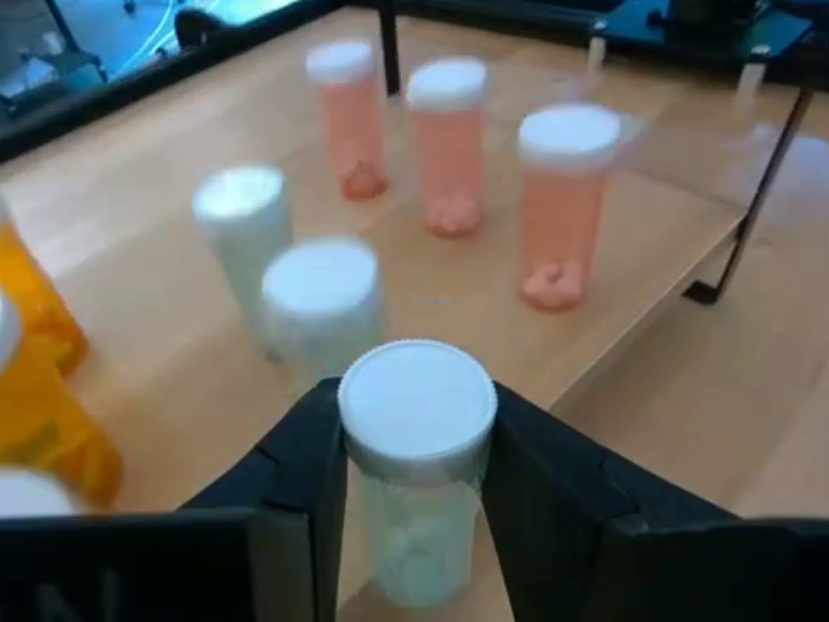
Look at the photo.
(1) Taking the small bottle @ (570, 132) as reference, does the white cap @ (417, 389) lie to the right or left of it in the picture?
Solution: left
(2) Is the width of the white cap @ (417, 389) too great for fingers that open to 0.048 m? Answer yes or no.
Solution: No
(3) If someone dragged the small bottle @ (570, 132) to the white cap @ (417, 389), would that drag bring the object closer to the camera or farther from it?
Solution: closer
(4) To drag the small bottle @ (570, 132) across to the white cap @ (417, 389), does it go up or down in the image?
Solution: down
